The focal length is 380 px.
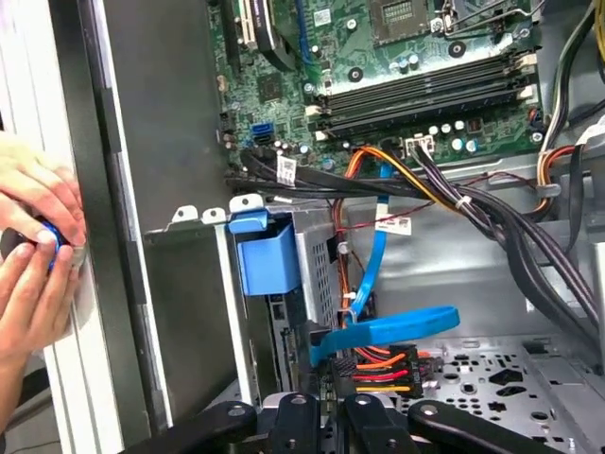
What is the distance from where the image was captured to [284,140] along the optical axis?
1.029ft

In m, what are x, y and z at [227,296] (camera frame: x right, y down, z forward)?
(-0.036, 0.032, 0.187)

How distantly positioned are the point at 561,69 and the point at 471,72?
2.21 inches

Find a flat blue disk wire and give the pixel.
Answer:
(388, 329)

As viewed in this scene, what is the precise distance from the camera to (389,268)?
31.5cm

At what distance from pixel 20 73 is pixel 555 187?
53.6 centimetres

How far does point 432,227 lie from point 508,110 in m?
0.100

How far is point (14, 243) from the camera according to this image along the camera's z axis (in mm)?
366

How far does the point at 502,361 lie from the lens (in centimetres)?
27.2

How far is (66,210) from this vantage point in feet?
1.255

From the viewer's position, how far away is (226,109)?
328 millimetres

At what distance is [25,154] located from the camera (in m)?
0.383

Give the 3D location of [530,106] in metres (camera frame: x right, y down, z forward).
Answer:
(0.161, -0.087, 0.260)

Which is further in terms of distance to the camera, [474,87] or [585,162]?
[474,87]

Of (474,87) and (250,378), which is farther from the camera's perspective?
(474,87)

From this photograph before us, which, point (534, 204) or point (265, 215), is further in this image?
point (534, 204)

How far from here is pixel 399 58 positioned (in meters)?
0.283

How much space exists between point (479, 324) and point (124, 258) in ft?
0.867
